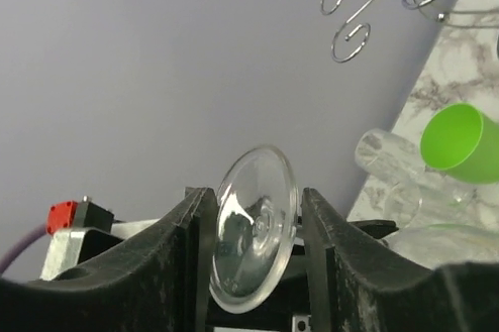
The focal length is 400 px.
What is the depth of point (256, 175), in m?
0.18
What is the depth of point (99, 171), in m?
0.69
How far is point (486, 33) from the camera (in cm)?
68.4
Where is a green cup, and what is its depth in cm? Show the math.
Position in the image: (464, 143)
Edge pixels: (456, 177), (485, 115)
Size in the image = √((485 − 456)² + (177 − 115)²) = 68 px
Real size ≈ 7.4 cm
Distance = focal length × real size / size in the image = 400 × 7.4 / 68 = 43.5 cm
